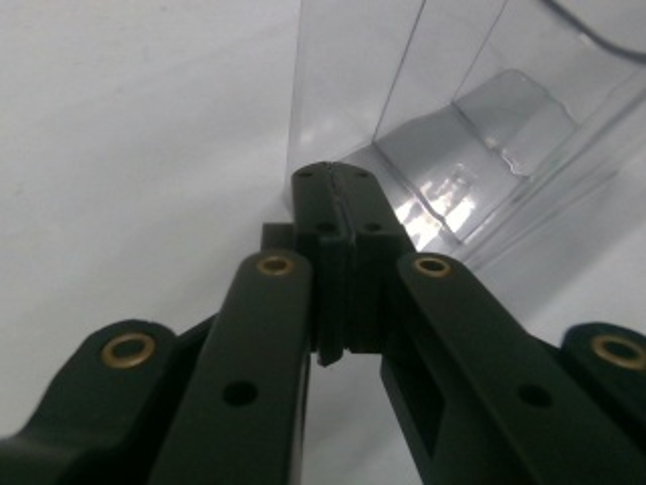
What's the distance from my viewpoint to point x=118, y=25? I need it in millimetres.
177 mm
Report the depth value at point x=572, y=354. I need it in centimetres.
6.6 cm
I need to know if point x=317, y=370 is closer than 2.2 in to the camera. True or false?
false
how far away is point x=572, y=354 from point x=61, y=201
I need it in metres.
0.146 m
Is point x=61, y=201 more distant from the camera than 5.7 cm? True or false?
true
